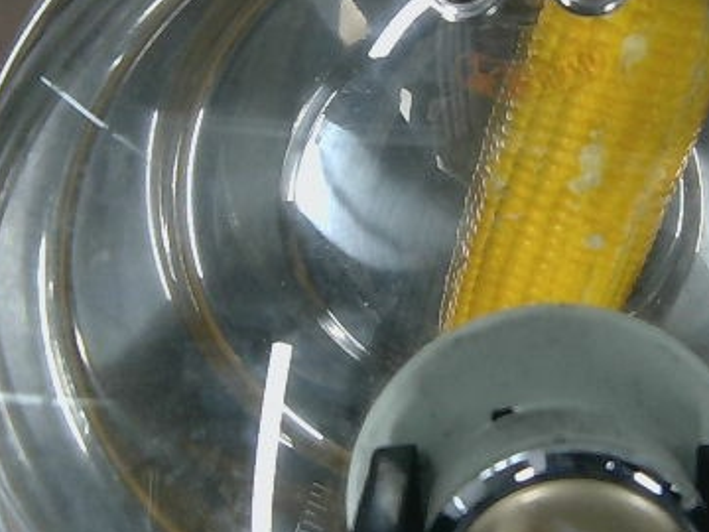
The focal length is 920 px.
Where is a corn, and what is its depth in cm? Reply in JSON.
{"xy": [601, 107], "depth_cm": 22.6}
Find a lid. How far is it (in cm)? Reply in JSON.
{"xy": [235, 140], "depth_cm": 24.8}
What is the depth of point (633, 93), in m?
0.225
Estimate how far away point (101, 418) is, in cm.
21.7
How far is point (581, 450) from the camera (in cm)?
13.4
